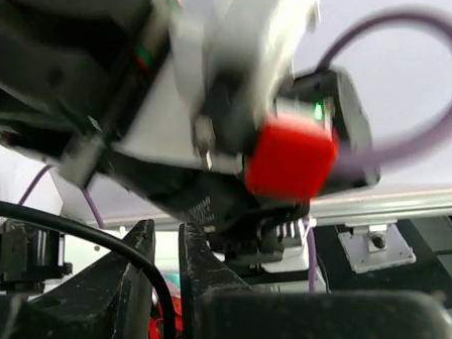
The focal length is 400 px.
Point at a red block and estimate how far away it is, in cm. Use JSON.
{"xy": [291, 156], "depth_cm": 9.5}
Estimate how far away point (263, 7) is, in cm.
8.8
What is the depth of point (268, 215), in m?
0.223
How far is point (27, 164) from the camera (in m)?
0.692
